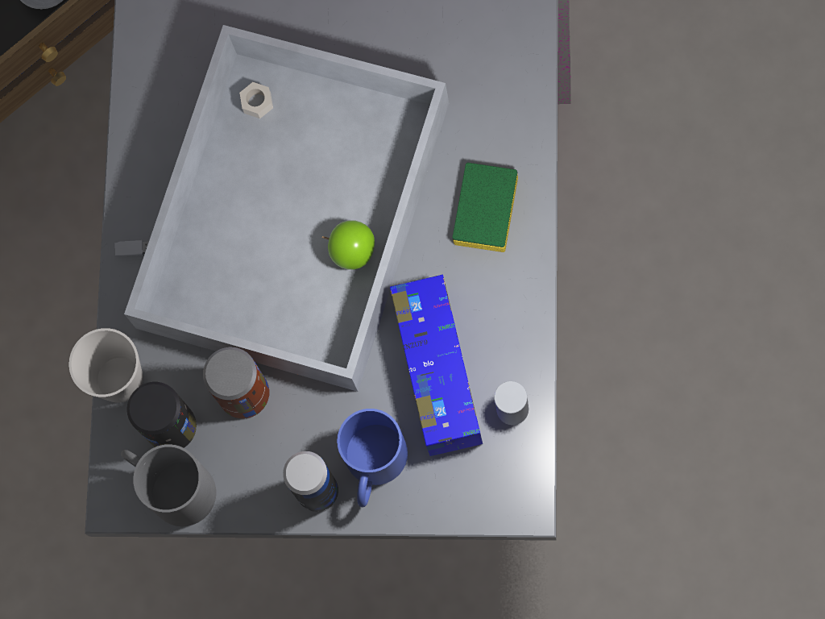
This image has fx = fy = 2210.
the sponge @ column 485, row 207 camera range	2.81 m
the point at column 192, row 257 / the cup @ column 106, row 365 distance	0.18 m
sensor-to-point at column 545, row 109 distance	2.87 m
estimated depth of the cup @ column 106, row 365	2.83 m
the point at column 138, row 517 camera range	2.78 m
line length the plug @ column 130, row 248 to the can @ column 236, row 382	0.28 m
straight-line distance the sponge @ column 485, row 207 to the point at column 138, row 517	0.59 m
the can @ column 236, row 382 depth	2.69 m
